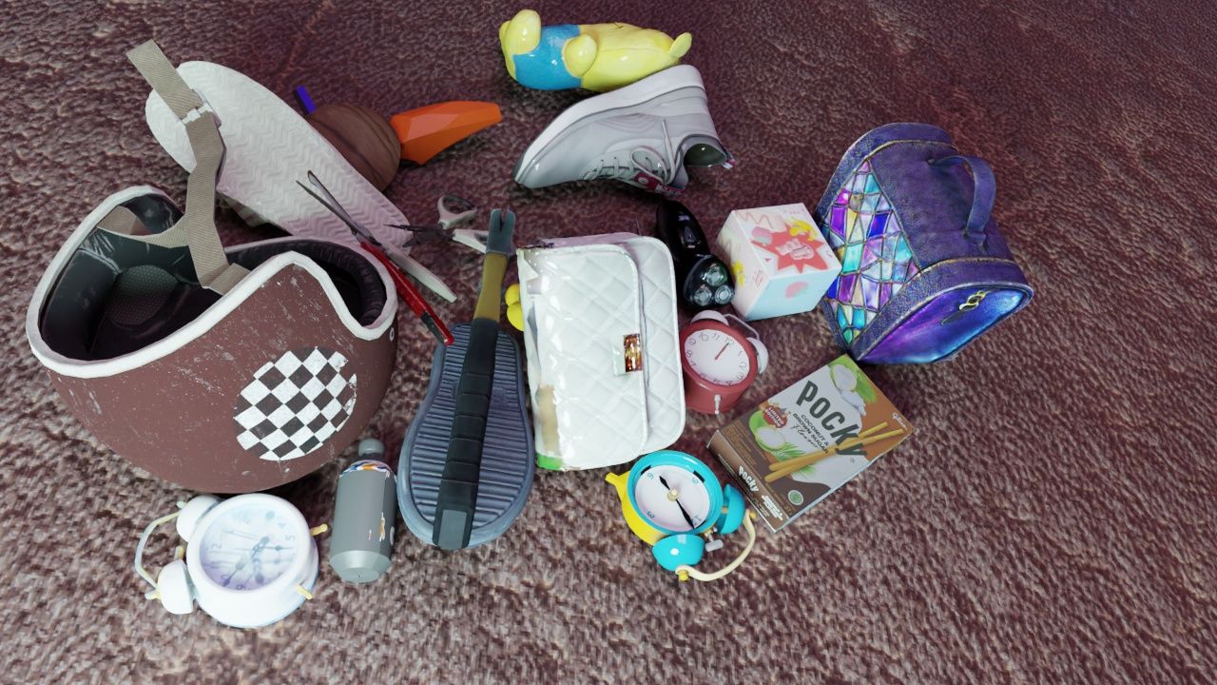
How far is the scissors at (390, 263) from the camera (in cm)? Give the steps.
Edge pixels: (307, 175), (453, 338)
Actual size across the line of sight ≈ 19.0 cm
Apparent size = √((453 - 307)² + (338 - 175)²) = 219 px
Focal length ≈ 870 px
Depth = focal length × actual size / apparent size = 870 × 19.0 / 219 = 75.5 cm
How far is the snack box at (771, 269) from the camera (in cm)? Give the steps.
Edge pixels: (724, 260), (839, 260)
Actual size across the line of sight ≈ 12.2 cm
Apparent size = 839 - 724 = 115 px
Depth = focal length × actual size / apparent size = 870 × 12.2 / 115 = 92.3 cm
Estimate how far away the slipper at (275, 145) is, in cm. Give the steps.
Edge pixels: (181, 63), (407, 252)
Actual size across the line of sight ≈ 27.3 cm
Apparent size = √((407 - 181)² + (252 - 63)²) = 295 px
Depth = focal length × actual size / apparent size = 870 × 27.3 / 295 = 80.5 cm
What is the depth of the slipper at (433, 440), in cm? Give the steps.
Edge pixels: (462, 322), (433, 544)
Actual size across the line of sight ≈ 18.5 cm
Apparent size = √((462 - 433)² + (544 - 322)²) = 224 px
Depth = focal length × actual size / apparent size = 870 × 18.5 / 224 = 71.9 cm
